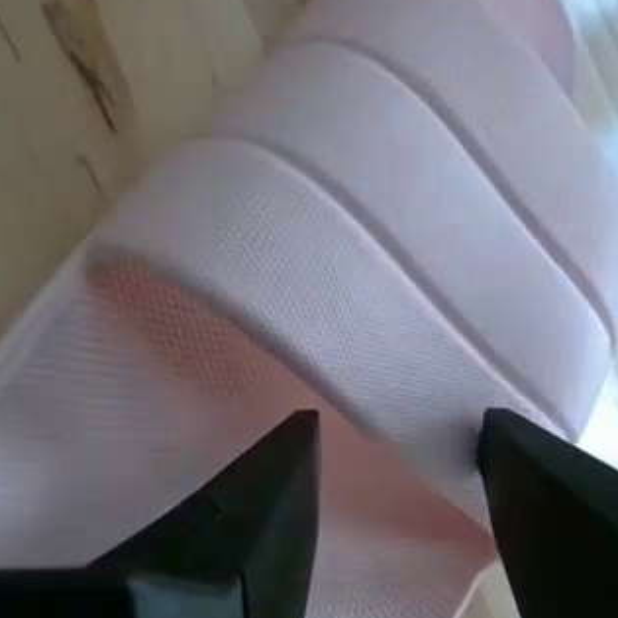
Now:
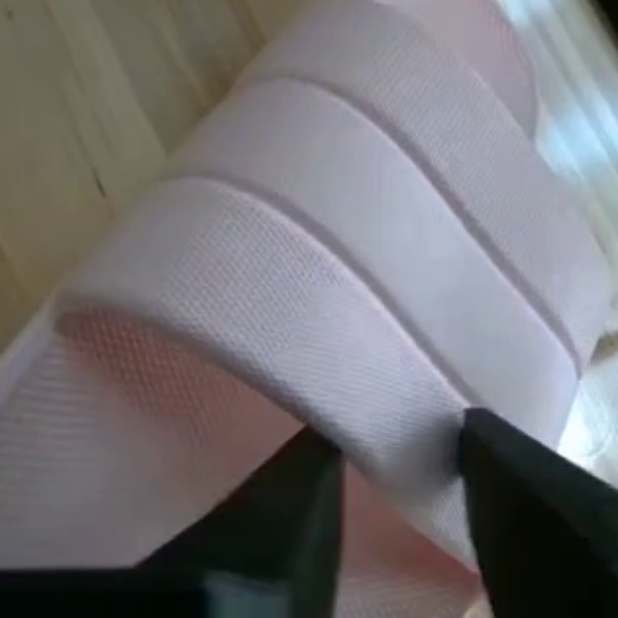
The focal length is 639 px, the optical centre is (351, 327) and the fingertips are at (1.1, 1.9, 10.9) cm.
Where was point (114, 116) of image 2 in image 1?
[227, 20]
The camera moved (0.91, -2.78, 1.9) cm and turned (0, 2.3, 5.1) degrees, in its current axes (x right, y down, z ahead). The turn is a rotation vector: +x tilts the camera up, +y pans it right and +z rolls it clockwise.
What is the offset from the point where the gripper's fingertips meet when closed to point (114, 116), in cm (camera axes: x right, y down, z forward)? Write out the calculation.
In image 1: (227, 20)
Lens distortion: small
Corrected for the turn = (227, 20) rotated by (0, -2.3, -5.1) degrees = (173, 31)
Shift in y = 31 − 116 = -85 px
Pixels from centre = 31 − 327 = -296 px
Depth = (focal length × move down − pixels from centre × move ahead) / shift = (639 × (-2.78) − (-296) × 1.9) / (-85) = (-1776.42 − (-562.4)) / (-85) = -1214.02 / (-85) = 14.3 cm
Right of the camera = (x − centre x) × depth / focal length = (114 − 351) × 14.3 / 639 = -5.3 cm
Down from the camera = (y − centre y) × depth / focal length = (116 − 327) × 14.3 / 639 = -4.7 cm
From the fingertips = (right, down, depth) − fingertips = (-5.3, -4.7, 14.3) − (1.1, 1.9, 10.9) = (-6.4, -6.6, 3.4) cm
Would the fingertips close on that exact spot? no
